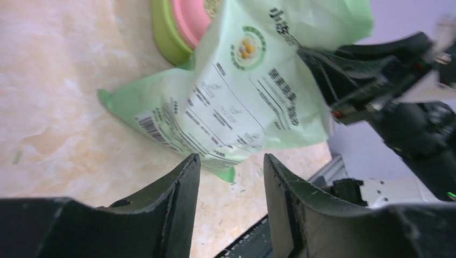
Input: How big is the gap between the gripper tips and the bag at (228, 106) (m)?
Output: Roughly 0.139 m
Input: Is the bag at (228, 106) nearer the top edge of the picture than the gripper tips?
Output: Yes
